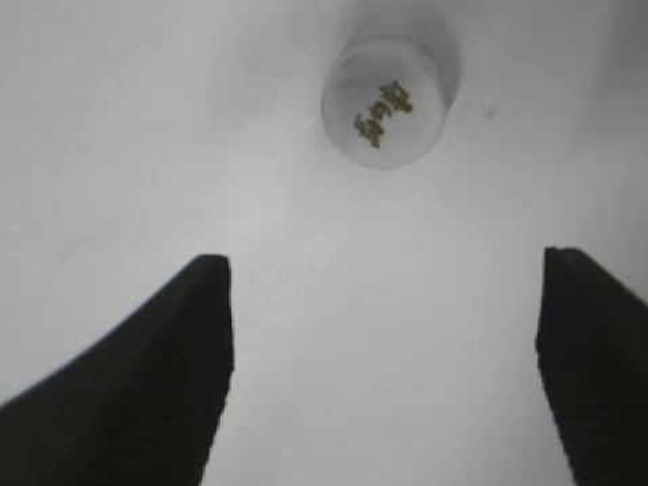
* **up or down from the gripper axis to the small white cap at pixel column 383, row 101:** up
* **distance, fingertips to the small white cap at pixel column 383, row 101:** 4.3 centimetres
